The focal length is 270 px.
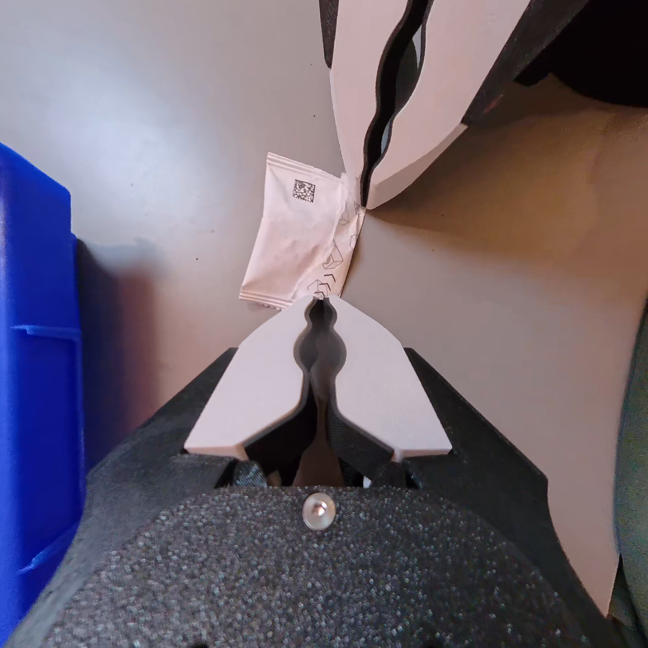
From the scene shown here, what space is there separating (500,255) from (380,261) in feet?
0.220

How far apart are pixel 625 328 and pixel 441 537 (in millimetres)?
181

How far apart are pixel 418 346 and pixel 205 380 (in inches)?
4.23

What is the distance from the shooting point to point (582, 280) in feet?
0.494

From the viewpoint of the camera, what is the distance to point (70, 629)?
1.44 inches

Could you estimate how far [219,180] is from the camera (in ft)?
0.490

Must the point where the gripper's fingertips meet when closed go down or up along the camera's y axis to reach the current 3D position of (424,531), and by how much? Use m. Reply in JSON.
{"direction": "down", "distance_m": 0.045}

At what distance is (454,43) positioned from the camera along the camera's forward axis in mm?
87

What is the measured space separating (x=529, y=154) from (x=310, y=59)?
0.449 ft

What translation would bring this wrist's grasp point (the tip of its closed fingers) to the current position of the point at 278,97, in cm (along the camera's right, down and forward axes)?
(-2.5, -11.9, 1.1)

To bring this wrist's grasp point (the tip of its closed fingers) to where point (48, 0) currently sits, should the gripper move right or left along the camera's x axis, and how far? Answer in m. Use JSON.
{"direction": "left", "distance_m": 0.154}

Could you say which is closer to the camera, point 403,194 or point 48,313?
point 48,313

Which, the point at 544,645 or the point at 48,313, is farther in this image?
the point at 48,313

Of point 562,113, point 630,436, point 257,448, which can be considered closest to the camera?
point 257,448

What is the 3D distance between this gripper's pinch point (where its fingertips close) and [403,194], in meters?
0.078

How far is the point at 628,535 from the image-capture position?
0.130 meters

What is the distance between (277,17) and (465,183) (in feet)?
0.478

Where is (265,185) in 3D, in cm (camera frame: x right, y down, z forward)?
(-3.2, -7.6, 15.0)

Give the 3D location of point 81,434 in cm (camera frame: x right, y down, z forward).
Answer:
(-10.0, 4.5, 11.1)

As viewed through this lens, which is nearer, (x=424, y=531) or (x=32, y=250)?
(x=424, y=531)

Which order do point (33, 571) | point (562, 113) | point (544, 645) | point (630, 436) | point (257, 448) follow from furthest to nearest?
point (562, 113) > point (630, 436) > point (33, 571) > point (257, 448) > point (544, 645)

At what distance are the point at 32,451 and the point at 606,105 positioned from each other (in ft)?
1.059

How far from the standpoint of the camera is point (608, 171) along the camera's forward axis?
156 mm

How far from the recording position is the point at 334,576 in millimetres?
41

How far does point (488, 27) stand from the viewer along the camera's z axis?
0.269ft

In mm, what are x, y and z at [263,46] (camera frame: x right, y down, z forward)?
(-35, -159, 156)

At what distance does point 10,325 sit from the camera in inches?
3.59
